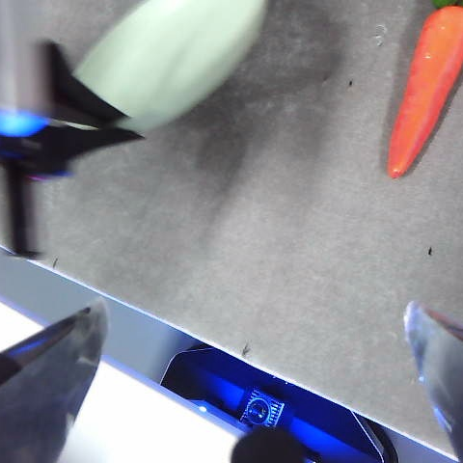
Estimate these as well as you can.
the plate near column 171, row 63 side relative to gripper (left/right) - Left.
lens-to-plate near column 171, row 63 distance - 0.308 meters.
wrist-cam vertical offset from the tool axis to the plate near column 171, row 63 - Up: 0.071 meters.
